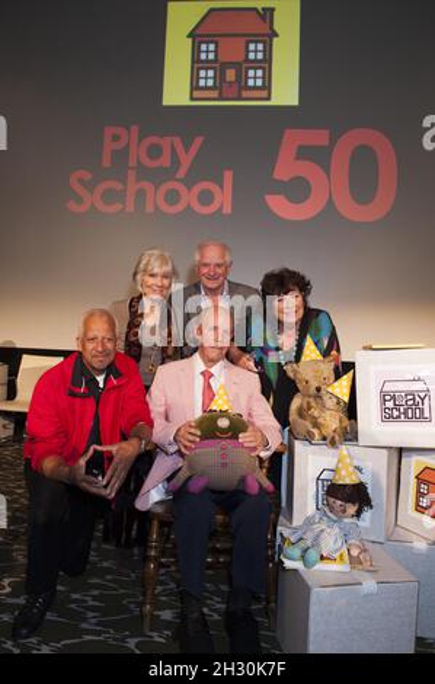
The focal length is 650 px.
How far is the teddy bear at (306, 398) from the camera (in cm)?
280.5
